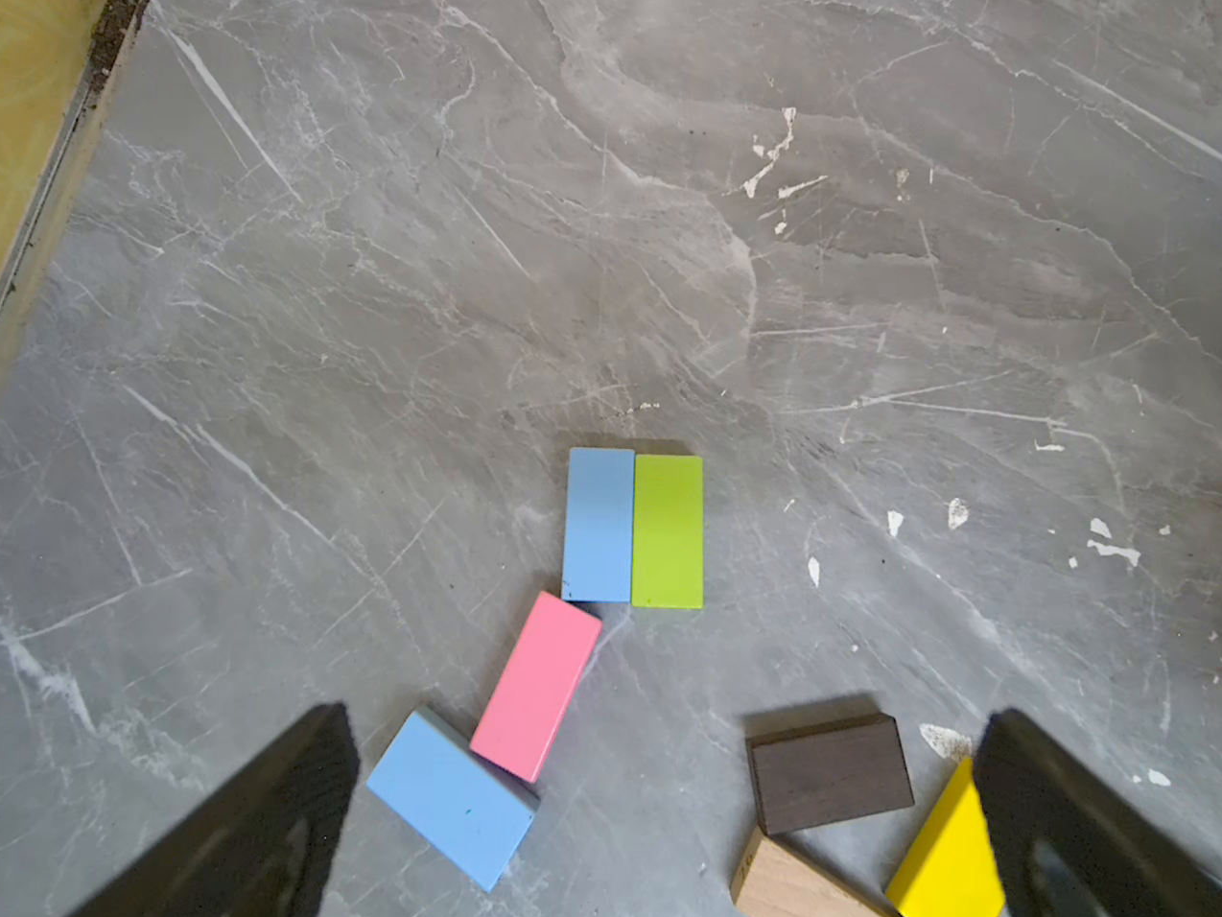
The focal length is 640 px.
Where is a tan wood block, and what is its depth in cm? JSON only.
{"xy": [814, 914], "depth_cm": 23.7}
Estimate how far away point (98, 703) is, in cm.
26.1
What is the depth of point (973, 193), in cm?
35.0
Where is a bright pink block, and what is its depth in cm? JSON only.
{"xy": [536, 684], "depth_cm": 25.5}
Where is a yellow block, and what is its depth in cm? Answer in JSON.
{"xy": [949, 869], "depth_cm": 24.1}
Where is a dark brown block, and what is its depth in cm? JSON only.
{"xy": [829, 770], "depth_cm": 25.0}
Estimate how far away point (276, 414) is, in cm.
29.9
